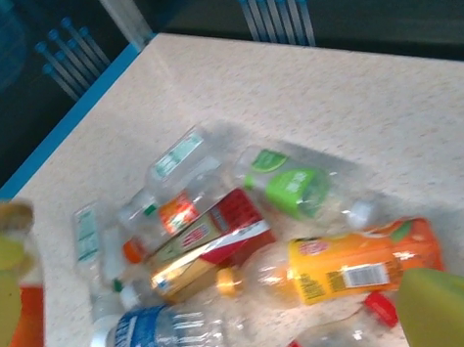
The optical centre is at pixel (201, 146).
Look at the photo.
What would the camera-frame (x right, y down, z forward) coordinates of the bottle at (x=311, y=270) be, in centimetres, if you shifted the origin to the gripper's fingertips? (9.7, 7.6, 24.8)
